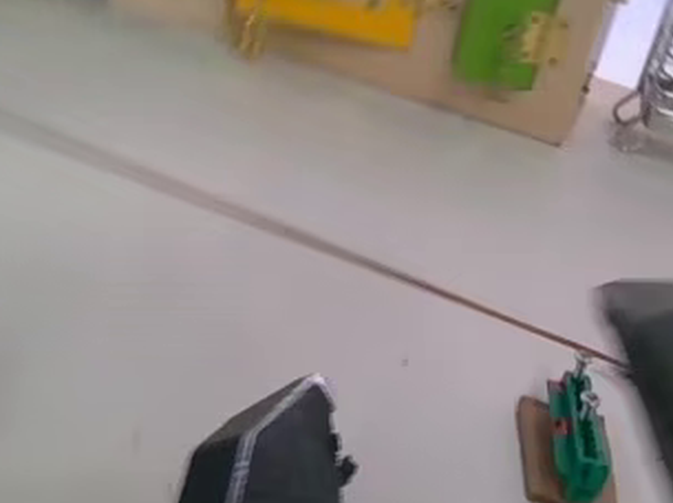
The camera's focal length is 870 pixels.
(1) What's the distance between the surface at (537, 151) and the surface at (268, 493)? Give it in mm.
Solution: 387
(2) Check if the surface at (537, 151) is closer to camera than the surface at (268, 215). (yes/no)
Solution: no
(3) Guess how far the surface at (268, 493) is from the lens. Give it in mm.
Solution: 84
(4) Which one is closer to the lens, the surface at (261, 239) or the surface at (367, 62), in this image?
Solution: surface at (261, 239)
